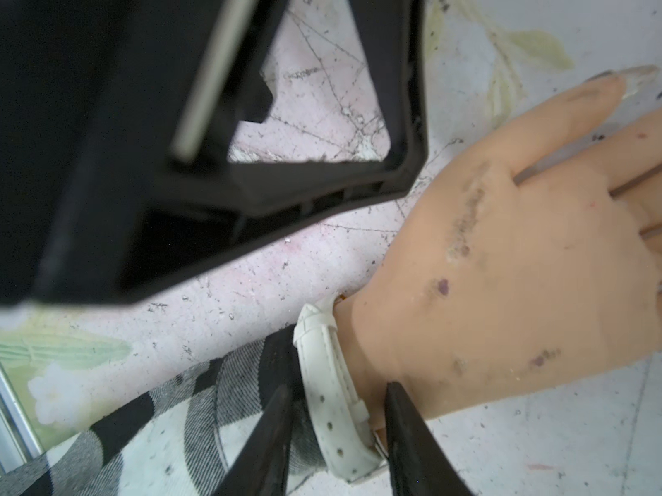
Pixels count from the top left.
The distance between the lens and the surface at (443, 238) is 3.6 in.
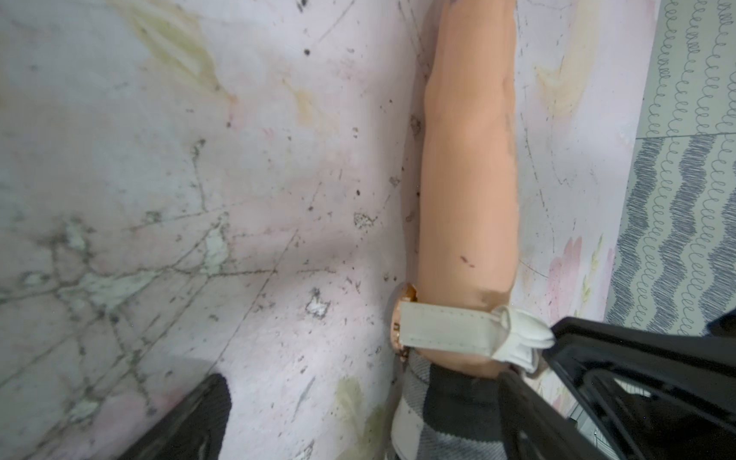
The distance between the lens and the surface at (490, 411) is 4.5 in.
